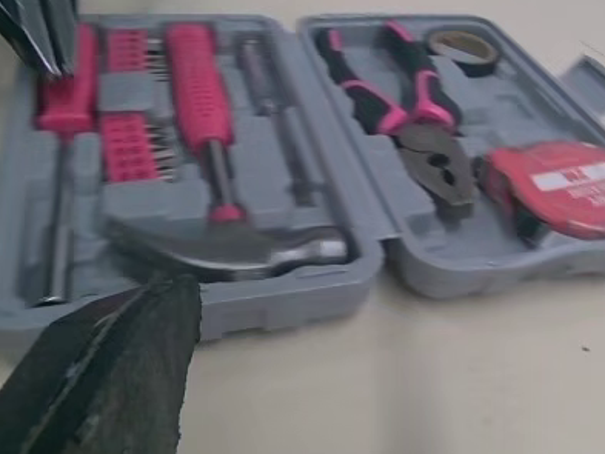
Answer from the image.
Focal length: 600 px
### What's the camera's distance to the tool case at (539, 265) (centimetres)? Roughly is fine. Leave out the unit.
21

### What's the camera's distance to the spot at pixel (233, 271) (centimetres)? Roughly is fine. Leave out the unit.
20

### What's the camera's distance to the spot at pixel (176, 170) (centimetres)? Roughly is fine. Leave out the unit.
24

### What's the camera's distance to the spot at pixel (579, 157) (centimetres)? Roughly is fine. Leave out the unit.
25

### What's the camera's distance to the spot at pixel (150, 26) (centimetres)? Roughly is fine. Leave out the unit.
31

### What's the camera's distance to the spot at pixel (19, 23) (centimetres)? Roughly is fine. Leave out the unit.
24

